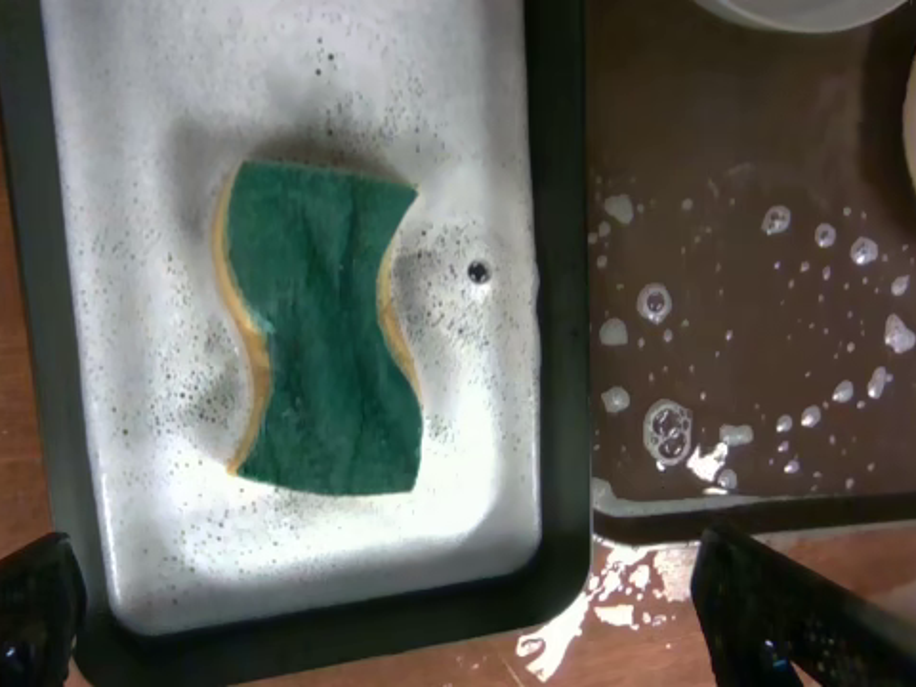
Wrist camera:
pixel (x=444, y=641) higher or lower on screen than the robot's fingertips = lower
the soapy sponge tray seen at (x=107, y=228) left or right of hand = left
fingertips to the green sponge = 13.3 centimeters
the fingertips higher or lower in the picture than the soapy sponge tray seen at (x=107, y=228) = lower
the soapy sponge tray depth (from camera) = 22.0 centimeters
